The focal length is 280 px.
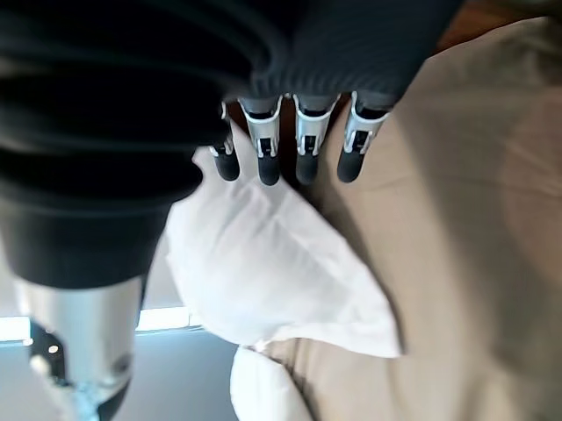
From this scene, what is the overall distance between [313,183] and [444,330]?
336 mm

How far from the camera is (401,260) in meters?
0.329

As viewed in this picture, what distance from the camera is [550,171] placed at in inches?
11.33

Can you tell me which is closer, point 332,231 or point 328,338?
point 332,231

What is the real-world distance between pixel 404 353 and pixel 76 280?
0.341m

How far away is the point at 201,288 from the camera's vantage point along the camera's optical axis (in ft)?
1.712

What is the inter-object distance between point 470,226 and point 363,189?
14.9cm

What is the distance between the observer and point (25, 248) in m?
0.063

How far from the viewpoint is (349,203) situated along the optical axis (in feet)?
1.424

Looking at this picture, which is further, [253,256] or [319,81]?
[253,256]

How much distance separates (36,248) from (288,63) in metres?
0.075

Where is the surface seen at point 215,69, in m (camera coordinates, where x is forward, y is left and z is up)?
(0.061, 0.011, 0.034)

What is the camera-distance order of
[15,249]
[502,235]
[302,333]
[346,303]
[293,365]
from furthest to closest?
[293,365]
[302,333]
[346,303]
[502,235]
[15,249]

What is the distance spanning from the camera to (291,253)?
17.04 inches

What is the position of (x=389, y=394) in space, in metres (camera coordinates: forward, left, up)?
(0.327, -0.143, -0.201)

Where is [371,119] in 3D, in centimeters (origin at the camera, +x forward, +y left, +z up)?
(11.0, -4.1, 4.1)

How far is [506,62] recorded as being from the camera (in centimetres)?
34.4

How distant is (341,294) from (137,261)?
14.11 inches

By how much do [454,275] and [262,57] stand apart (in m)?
0.299

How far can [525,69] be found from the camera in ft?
1.098

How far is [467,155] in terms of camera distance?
1.028ft

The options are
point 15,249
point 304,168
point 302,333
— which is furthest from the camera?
point 302,333

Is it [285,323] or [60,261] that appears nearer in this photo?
[60,261]
